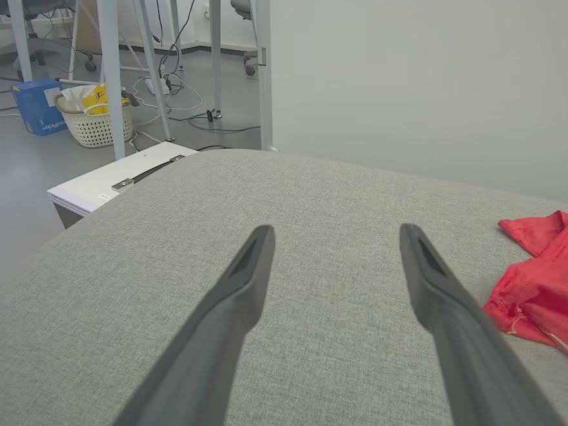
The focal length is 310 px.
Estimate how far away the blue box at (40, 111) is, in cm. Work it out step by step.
Physical size ≈ 22.1 cm
Opposite edges: (34, 80), (45, 134)
Size in the image = √((45 - 34)² + (134 - 80)²) = 55 px
Distance = focal length · physical size / size in the image = 310 · 22.1 / 55 = 124.6 cm
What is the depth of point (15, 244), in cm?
80.6
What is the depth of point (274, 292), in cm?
23.9
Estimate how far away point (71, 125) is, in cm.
119.8
